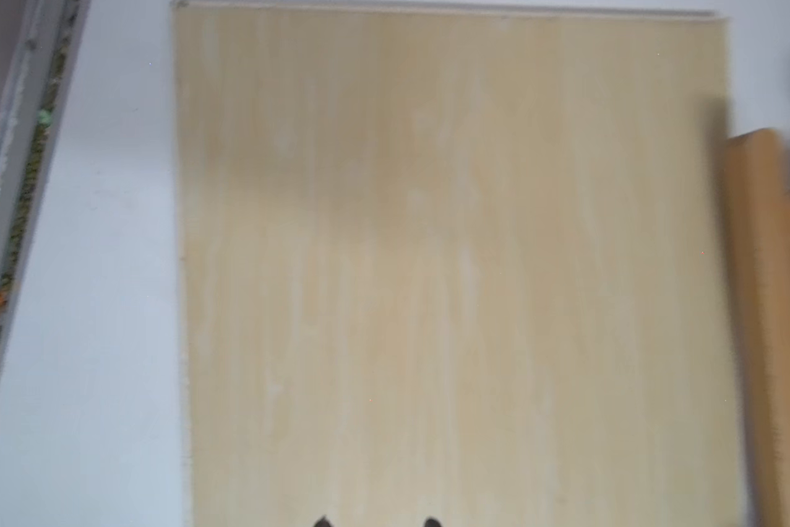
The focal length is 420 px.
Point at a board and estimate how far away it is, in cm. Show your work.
Location: (458, 304)
Opposite edges: (188, 345), (730, 338)
Apparent span = √((730 − 188)² + (345 − 338)²) = 542 px
True span ≈ 30.1 cm
Distance = focal length × true span / apparent span = 420 × 30.1 / 542 = 23.3 cm
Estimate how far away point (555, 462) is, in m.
0.226
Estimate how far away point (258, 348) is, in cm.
21.4
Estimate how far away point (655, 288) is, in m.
0.236
